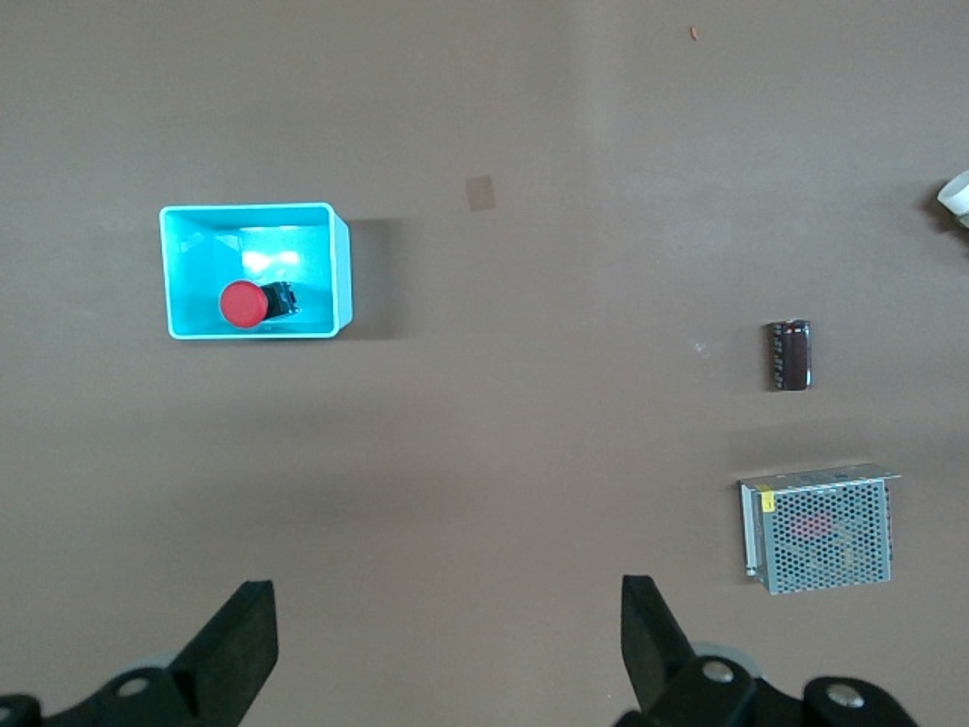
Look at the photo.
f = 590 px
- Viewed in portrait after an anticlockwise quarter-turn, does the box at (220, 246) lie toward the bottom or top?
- Bottom.
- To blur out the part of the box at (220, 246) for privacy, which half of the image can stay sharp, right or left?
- Right.
